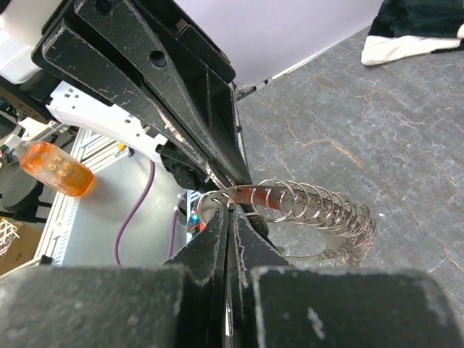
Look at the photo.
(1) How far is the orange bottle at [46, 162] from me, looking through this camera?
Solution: 709 mm
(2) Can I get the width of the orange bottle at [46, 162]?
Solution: 85 mm
